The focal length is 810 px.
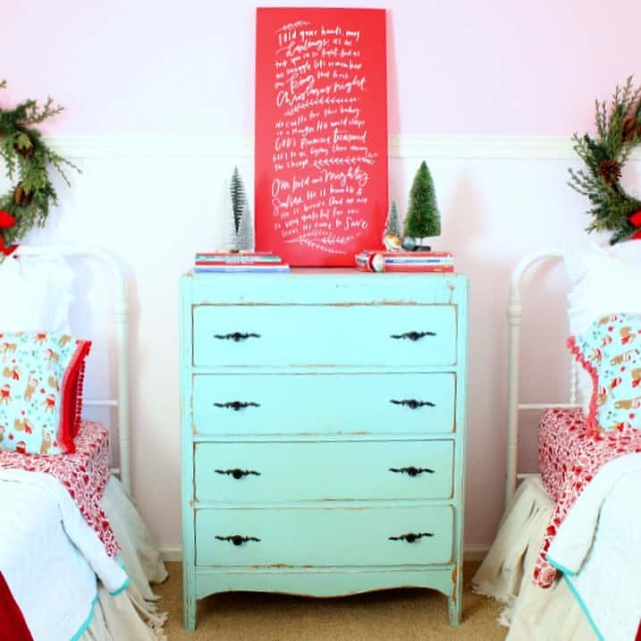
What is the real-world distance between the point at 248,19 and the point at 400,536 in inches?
64.4

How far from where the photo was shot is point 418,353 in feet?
7.16

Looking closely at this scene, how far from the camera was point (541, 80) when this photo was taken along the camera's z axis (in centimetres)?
259

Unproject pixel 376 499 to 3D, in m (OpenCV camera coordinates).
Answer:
(0.15, 0.49, 2.21)

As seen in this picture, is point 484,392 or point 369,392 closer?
point 369,392

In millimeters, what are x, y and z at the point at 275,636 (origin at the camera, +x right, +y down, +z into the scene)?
(-123, 871, 2225)

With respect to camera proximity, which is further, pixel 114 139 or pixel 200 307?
pixel 114 139

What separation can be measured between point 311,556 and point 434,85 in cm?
149

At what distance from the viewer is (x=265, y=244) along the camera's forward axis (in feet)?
8.49

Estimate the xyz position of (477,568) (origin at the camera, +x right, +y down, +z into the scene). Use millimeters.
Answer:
(521, 820, 2676)

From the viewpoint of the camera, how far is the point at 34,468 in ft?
6.54

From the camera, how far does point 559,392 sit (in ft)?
8.91

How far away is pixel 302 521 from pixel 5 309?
103 centimetres

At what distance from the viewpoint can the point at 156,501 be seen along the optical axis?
2707mm

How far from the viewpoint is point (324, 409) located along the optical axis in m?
2.19

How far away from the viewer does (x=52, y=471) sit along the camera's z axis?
198 cm

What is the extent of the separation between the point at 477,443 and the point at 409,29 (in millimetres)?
1367

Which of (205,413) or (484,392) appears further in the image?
(484,392)

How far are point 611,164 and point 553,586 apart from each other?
4.26 feet

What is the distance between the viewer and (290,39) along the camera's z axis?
254cm

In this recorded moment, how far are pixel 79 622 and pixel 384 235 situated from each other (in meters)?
1.33
